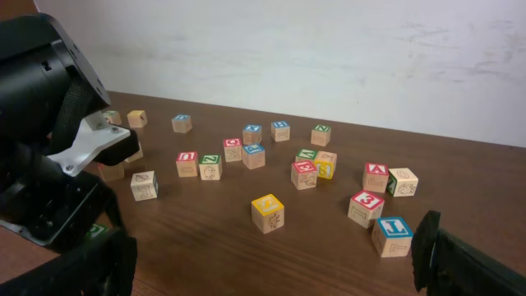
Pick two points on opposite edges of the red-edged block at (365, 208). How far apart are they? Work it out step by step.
Real span ≈ 4.0 cm
Endpoints: (358, 223), (372, 194)
Span in pixels = sqrt((372 - 358)^2 + (223 - 194)^2) = 32 px
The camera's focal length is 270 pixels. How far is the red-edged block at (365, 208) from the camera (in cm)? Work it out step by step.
Depth = focal length * real span / span in pixels = 270 * 4.0 / 32 = 33.8 cm
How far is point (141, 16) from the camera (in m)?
0.705
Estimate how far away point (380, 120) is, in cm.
58.0
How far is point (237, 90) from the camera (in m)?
0.691
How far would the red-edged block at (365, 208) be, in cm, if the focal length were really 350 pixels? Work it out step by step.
Depth = focal length * real span / span in pixels = 350 * 4.0 / 32 = 43.8 cm
